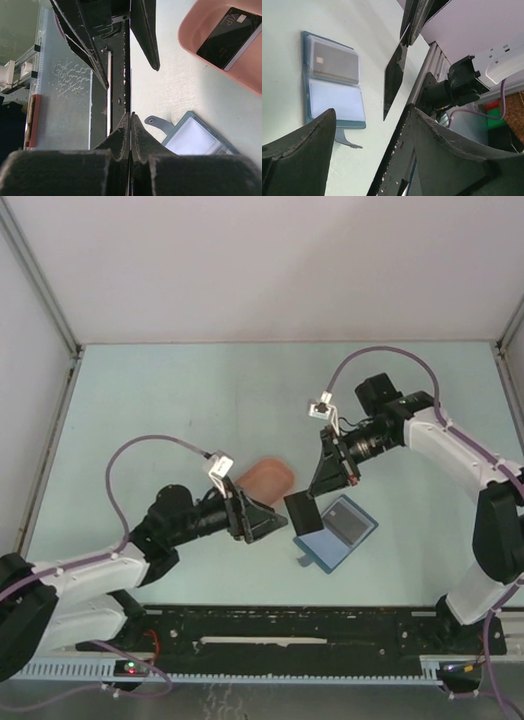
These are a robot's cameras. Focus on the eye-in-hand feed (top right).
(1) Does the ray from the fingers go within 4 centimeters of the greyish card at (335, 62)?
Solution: Nope
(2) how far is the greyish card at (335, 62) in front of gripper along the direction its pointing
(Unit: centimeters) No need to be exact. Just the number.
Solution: 15
